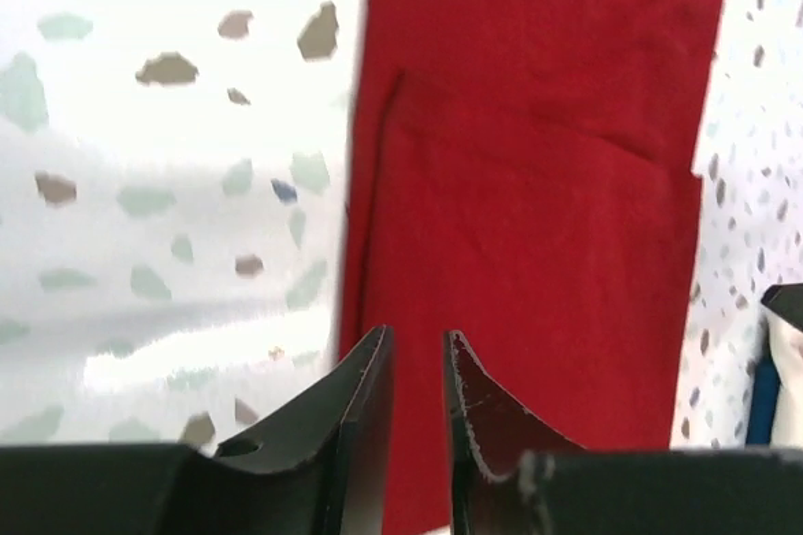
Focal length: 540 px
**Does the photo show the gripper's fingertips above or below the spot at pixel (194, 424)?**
above

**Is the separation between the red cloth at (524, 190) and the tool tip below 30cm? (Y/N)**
Y

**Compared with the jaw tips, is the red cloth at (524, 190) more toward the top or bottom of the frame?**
top

